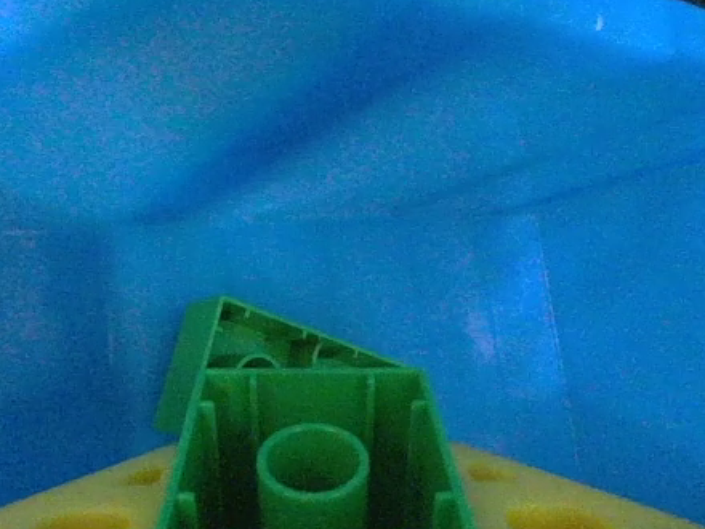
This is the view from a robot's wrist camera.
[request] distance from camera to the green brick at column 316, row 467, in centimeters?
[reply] 8.8
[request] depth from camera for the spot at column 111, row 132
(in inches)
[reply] 3.5
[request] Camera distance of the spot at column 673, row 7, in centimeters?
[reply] 10.3
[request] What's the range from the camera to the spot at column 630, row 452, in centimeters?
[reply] 22.3
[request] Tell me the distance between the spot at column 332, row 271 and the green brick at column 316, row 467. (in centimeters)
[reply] 10.5
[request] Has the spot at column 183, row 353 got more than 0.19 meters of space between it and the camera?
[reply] no
